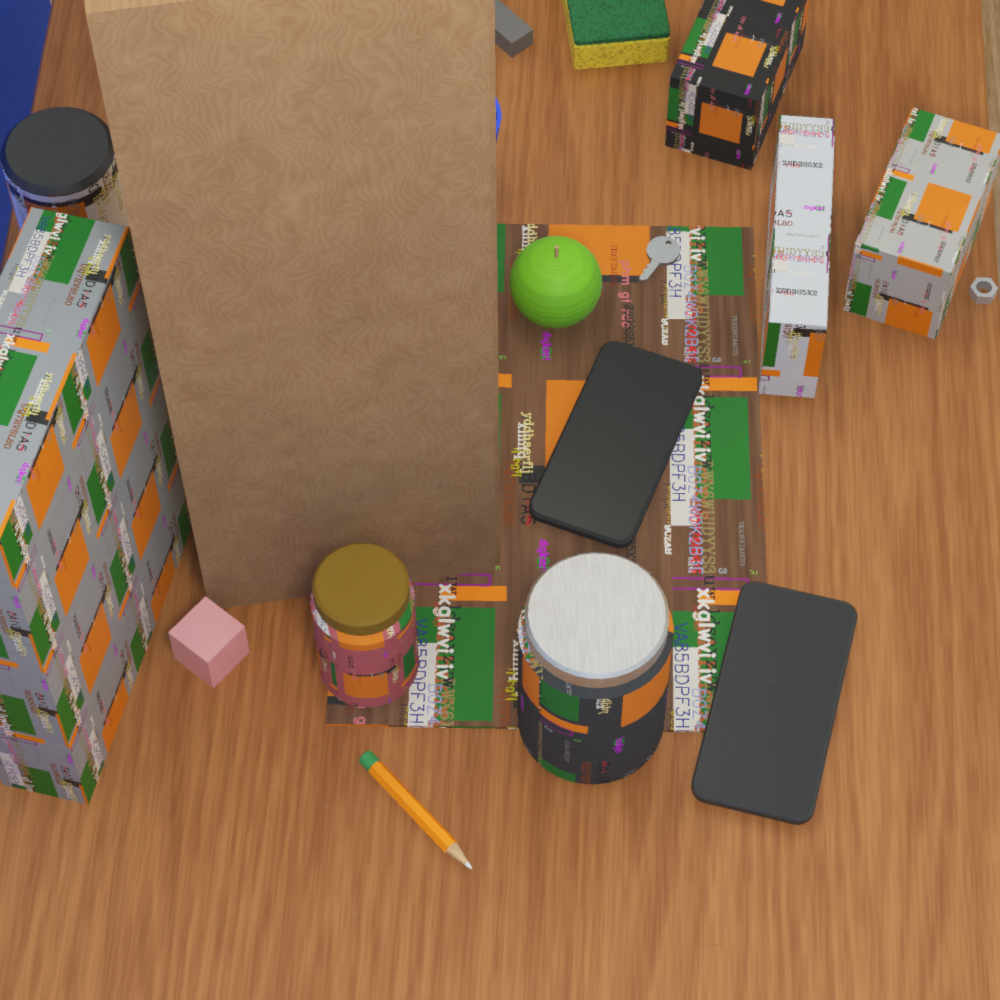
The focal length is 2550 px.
1. Can you estimate how far the block at pixel (209,642) is from the pencil at pixel (412,806)? Give it in meters.
I'd say 0.16 meters.
2. Range to the phone at pixel (775,703)? Give it in meters.
The camera is 1.54 meters from the phone at pixel (775,703).
3. What depth would a depth sensor at the camera report for the key at pixel (660,255)? Give it in meters.
Its depth is about 1.73 meters.
4. The block at pixel (209,642): less than 0.7 meters from camera? True or false?
False.
5. How far does the camera sit from the pencil at pixel (412,806)? Give it in meters.
The camera is 1.51 meters from the pencil at pixel (412,806).
6. distance the phone at pixel (775,703) and the key at pixel (660,255)
Give it in meters.
I get 0.35 meters.
7. From this vantage point, how far off is the spot at pixel (981,204)? Give it in meters.
About 1.69 meters.
8. Depth check: is the spot at pixel (203,317) in front of the spot at pixel (789,323) from the camera's point of view? True or false?
True.
